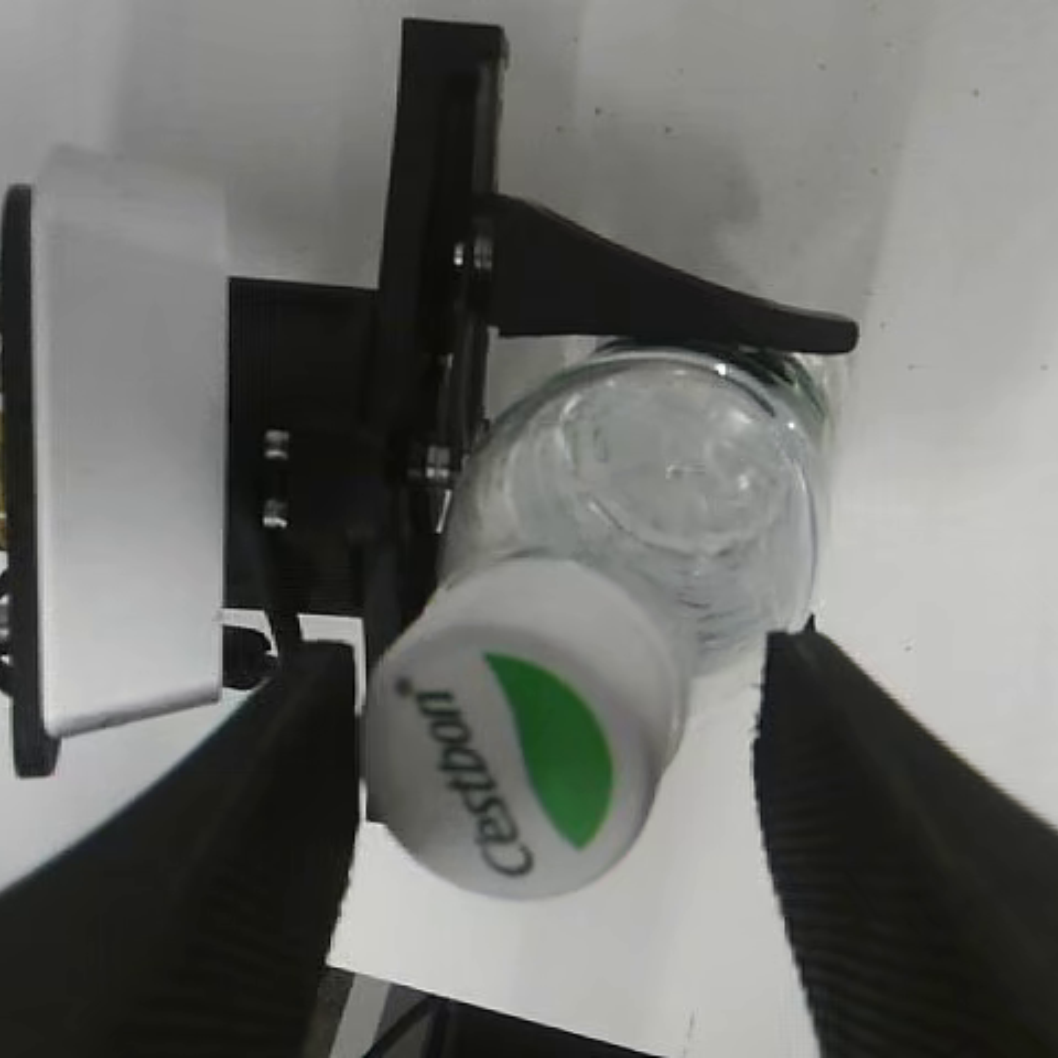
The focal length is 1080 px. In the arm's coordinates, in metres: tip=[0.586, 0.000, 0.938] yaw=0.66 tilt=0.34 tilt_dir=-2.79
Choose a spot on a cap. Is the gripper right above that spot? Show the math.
Cap: pixel (523, 757)
Going straight down, the gripper lands at: (559, 714)
Gap right in the picture ≈ 0.001 m
Gap up in the picture ≈ 0.005 m (measured in the arm's xy plane; from this camera angle, the point appears below the landing spot)
Picture right, in the arm's axes = (cos(yaw), sin(yaw)) = (cos(0.66), sin(0.66)) = (0.790, 0.613)
Picture up, in the arm's axes = (-sin(yaw), cos(yaw)) = (-0.613, 0.790)
Move = gap right × picture right + gap up × picture up = 0.001 × (0.790, 0.613) + 0.005 × (-0.613, 0.790) = (-0.002, 0.005) m
New position = tip + move = (0.586, 0.000) + (-0.002, 0.005) = (0.584, 0.005) m
Length of the move = √((-0.002)² + 0.005²) = 0.005 m
Lined up (within 0.02 m)? 0.005 < 0.02, so yes
